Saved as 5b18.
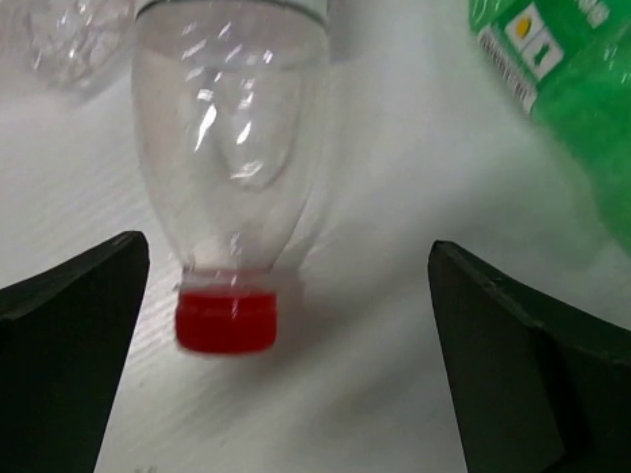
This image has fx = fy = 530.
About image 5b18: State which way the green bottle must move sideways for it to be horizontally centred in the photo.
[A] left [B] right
A

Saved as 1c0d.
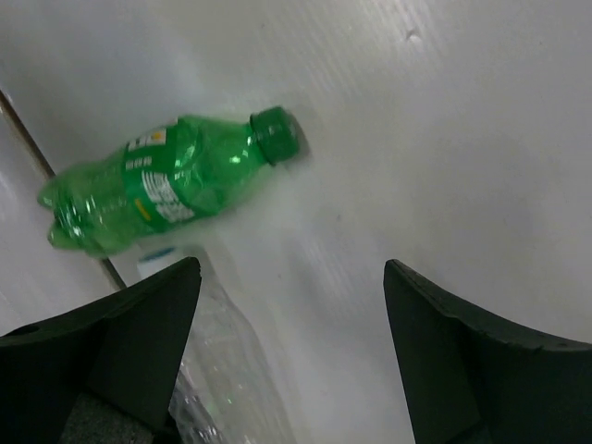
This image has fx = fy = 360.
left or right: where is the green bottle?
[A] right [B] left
B

